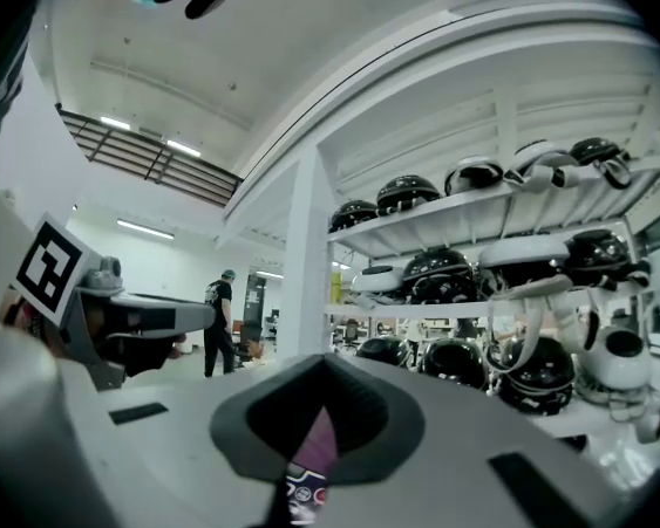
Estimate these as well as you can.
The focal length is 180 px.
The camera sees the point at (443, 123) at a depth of 1.11 meters.
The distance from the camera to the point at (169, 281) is 2.89 meters.
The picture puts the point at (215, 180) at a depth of 2.84 meters.
